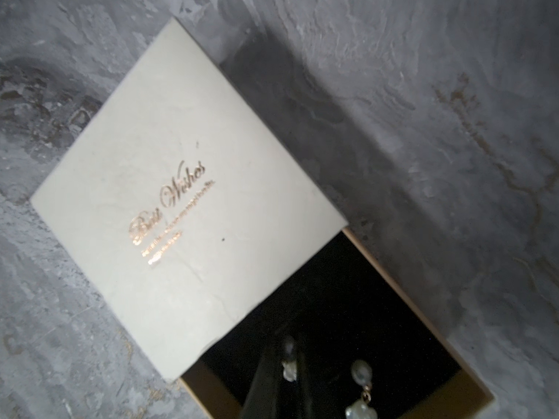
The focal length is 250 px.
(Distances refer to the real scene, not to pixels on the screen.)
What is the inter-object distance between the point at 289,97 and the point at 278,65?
15 millimetres

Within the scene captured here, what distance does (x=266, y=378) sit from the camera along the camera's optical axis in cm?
6.5

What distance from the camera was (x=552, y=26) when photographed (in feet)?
0.315

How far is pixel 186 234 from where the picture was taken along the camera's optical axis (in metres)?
0.097

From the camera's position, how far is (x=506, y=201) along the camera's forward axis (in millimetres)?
103

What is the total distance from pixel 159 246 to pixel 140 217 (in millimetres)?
13

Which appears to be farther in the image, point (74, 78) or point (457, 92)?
point (74, 78)

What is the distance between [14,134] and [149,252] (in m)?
0.123

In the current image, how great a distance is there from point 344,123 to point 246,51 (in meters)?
0.057

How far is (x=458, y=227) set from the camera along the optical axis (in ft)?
0.352

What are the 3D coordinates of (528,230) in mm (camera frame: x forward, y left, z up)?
(102, -109, -9)

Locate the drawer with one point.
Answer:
(351,291)

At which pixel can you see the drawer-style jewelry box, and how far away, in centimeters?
[186,184], 9.6 centimeters

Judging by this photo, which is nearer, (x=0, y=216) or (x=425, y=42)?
(x=425, y=42)

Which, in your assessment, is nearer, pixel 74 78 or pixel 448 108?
pixel 448 108

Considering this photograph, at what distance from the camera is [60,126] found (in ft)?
0.462

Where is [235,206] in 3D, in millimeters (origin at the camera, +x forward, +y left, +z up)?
(92, 16, 1)

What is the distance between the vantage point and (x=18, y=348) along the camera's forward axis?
0.158m

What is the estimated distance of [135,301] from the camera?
101 mm

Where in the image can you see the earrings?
(362, 418)
